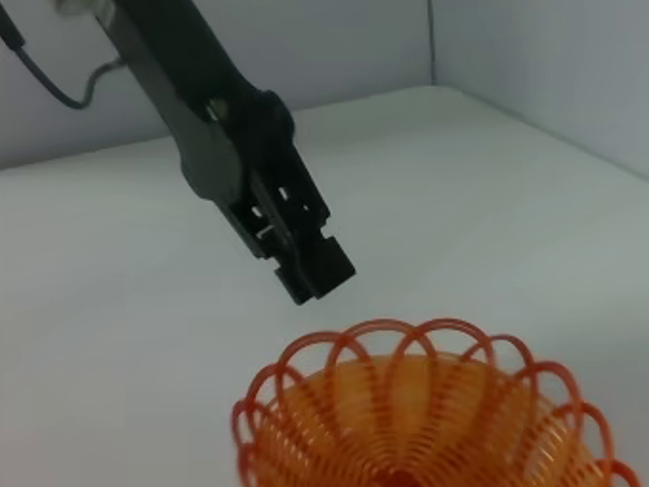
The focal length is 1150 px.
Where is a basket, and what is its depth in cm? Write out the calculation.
Location: (415, 476)
Opposite edges: (239, 465), (625, 465)
Size in pixels = 625 − 239 = 386 px
True size ≈ 13.7 cm
Distance = focal length × true size ÷ size in pixels = 1150 × 13.7 ÷ 386 = 40.8 cm
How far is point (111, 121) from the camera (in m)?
0.879
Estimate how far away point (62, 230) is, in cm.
72.9
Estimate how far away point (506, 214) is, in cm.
69.7
